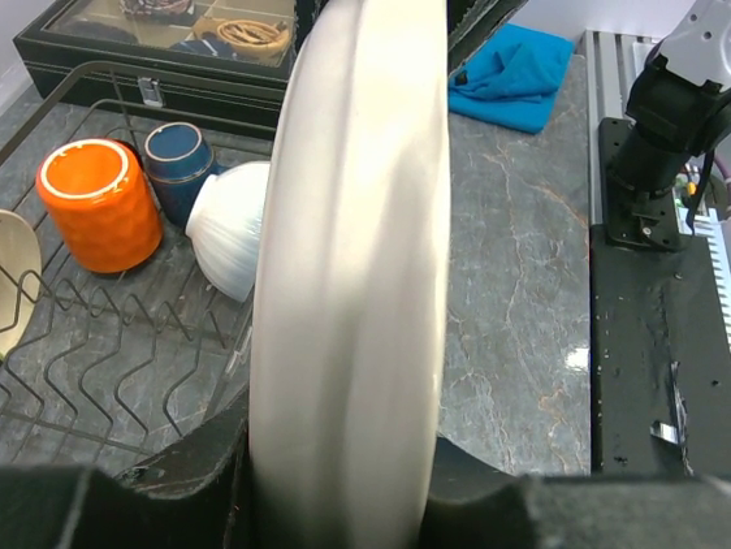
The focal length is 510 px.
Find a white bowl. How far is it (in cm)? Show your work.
Pixel: (224, 228)
Endpoints: (216, 286), (231, 169)
Span in the image = sqrt((231 - 216)**2 + (286 - 169)**2) = 118 px
Actual span ~ 9.2 cm
Depth = focal length * actual span / span in the image = 510 * 9.2 / 118 = 39.8 cm
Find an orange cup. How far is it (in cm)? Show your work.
Pixel: (94, 189)
Endpoints: (71, 143), (132, 265)
Span in the image = sqrt((132 - 71)**2 + (265 - 143)**2) = 136 px
Actual span ~ 11.4 cm
Depth = focal length * actual span / span in the image = 510 * 11.4 / 136 = 42.8 cm
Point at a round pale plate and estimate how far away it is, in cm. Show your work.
Pixel: (350, 292)
Endpoints: (255, 305), (445, 315)
Span in the image = sqrt((445 - 255)**2 + (315 - 305)**2) = 190 px
Actual span ~ 2.9 cm
Depth = focal length * actual span / span in the image = 510 * 2.9 / 190 = 7.8 cm
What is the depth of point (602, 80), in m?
0.662
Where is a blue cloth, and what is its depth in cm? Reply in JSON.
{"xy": [515, 74], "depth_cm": 60.4}
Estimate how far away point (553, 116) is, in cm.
62.5
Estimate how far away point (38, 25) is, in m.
0.592
